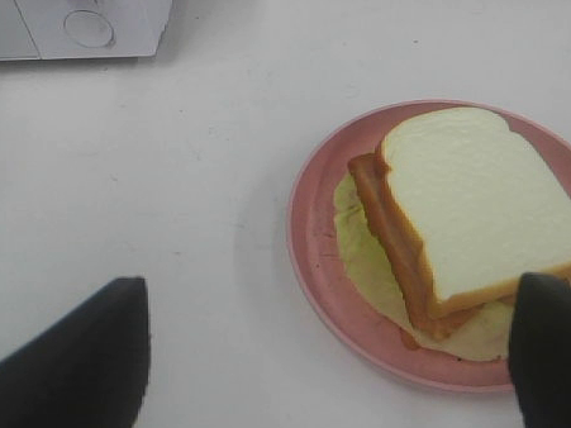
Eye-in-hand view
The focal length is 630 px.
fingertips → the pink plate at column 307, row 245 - 283 mm
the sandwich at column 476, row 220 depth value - 361 mm
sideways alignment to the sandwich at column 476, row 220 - 88 mm to the right
